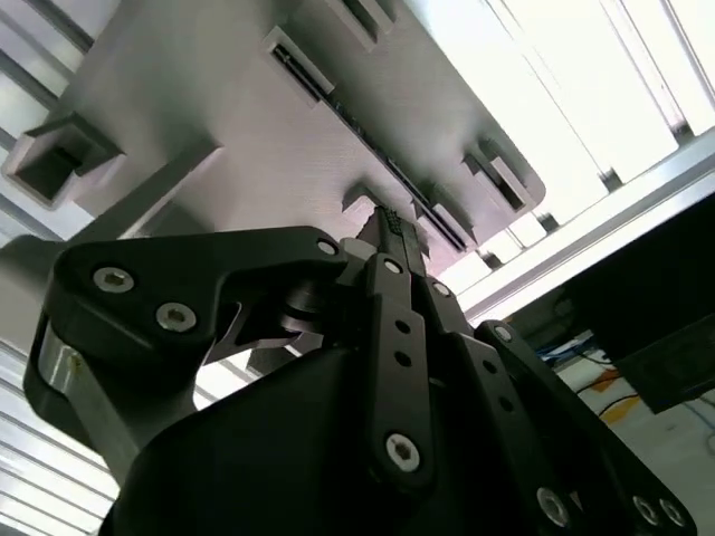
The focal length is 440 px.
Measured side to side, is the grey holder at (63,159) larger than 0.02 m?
yes
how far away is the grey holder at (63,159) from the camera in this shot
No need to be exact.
0.23 m
